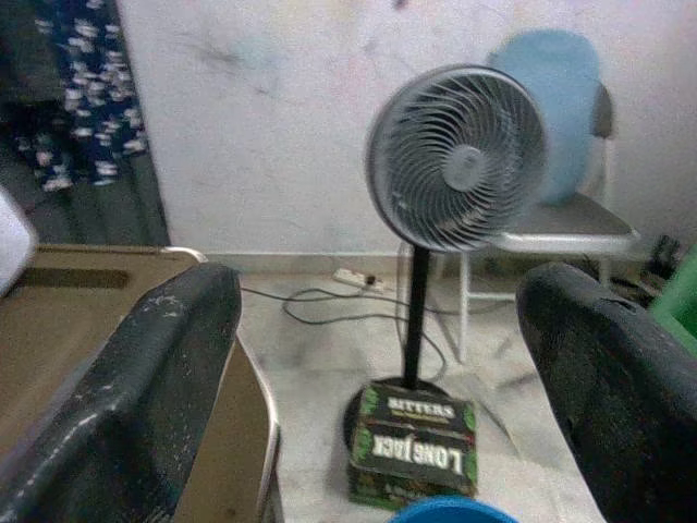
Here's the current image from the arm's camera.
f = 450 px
1. Depth estimate for the point at (492, 140), please.
[A] 24.0 inches
[B] 5.2 inches
[C] 11.1 inches
A
2. ok so the point at (169, 288) and the point at (363, 448), which one is further away from the camera in this shot
[A] the point at (363, 448)
[B] the point at (169, 288)
A
3. How far into the scene is the point at (186, 373), counting from the camera?
[A] 2.8 inches
[B] 1.3 inches
[C] 0.3 inches
[D] 0.6 inches
A
4. How far away does the point at (231, 339) sit from the point where this was shot?
[A] 2.3 inches
[B] 1.4 inches
[C] 6.2 inches
[D] 3.8 inches
D
5. How much distance separates the camera from the point at (522, 441)?
[A] 85.7 inches
[B] 39.4 inches
[C] 18.1 inches
B
6. Estimate the camera's range to the point at (193, 292).
[A] 3.1 inches
[B] 1.4 inches
[C] 2.1 inches
A
